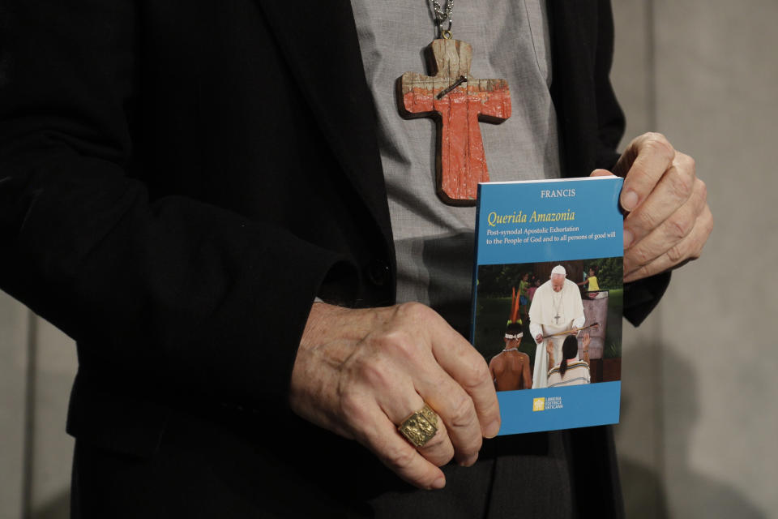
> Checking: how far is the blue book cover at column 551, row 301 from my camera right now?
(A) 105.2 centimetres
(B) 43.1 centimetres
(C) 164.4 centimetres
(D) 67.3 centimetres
(D)
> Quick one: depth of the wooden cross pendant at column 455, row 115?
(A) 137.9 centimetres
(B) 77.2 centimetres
(B)
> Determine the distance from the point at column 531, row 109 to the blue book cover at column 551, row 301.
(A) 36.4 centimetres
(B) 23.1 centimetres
(B)
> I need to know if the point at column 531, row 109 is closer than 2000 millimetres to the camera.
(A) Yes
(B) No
(A)
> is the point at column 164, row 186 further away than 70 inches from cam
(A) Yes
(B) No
(B)
